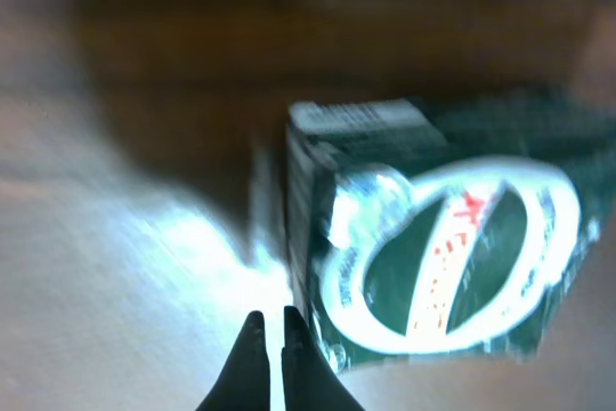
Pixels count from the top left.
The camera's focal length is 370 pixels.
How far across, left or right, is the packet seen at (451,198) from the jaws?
Right 36mm.
